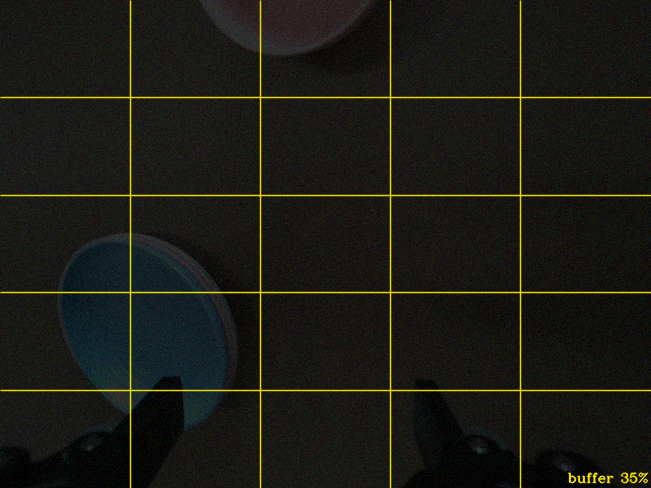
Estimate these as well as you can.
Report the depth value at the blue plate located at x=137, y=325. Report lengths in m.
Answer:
Approx. 0.384 m.
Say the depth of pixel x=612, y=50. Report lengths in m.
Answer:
Approx. 0.230 m.
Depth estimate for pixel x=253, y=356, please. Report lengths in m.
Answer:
Approx. 0.379 m.
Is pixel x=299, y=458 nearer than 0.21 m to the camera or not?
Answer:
No.
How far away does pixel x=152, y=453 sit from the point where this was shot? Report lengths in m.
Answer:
Approx. 0.123 m.
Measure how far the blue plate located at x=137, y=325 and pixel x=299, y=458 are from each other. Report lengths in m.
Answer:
Approx. 0.209 m.
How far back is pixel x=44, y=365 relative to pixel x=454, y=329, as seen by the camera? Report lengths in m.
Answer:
Approx. 0.182 m.
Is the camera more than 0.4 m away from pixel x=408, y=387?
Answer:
No.
